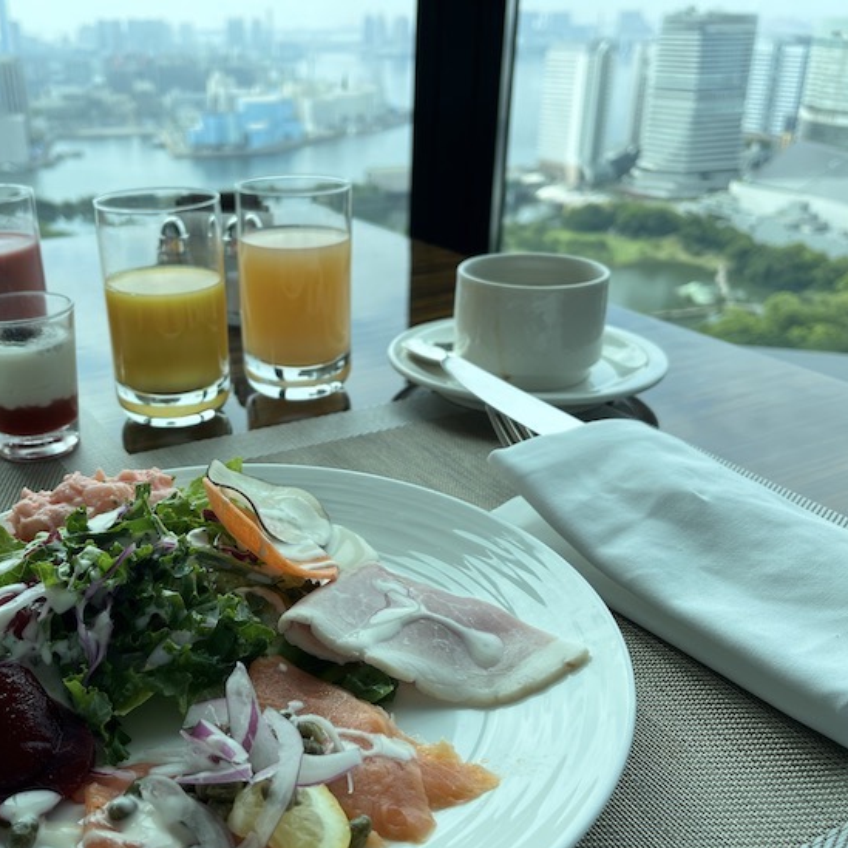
The drinking glass near (164, 303): how wide? Answer in meters. Roughly is fine. Just the number. 0.06
Which has the lower depth value, the drinking glass near (164, 303) or the smoked salmon slice near (376, 776)? smoked salmon slice
Longest visible extent of the sliced ham near (428, 637)? Answer in meters. Roughly is fine. Just the number. 0.10
